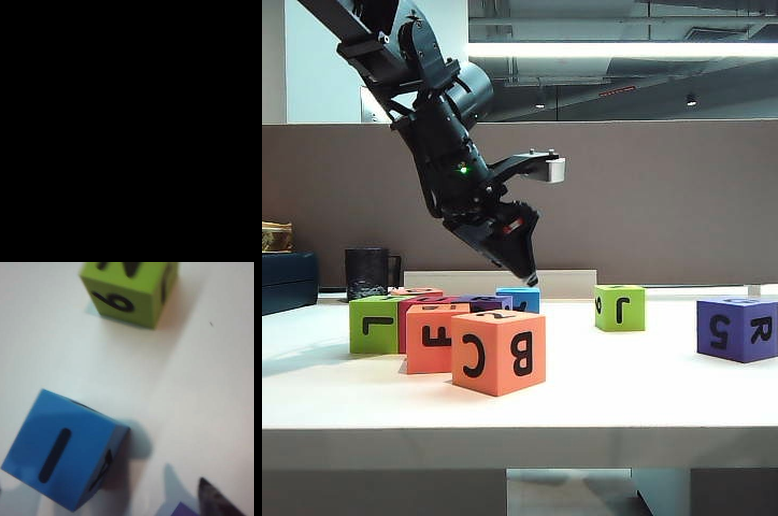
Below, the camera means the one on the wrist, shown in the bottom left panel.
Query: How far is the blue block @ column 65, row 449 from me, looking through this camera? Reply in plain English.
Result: The depth is 0.130 m.
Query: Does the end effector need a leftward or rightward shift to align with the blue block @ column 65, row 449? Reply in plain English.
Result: Going by the photo, left.
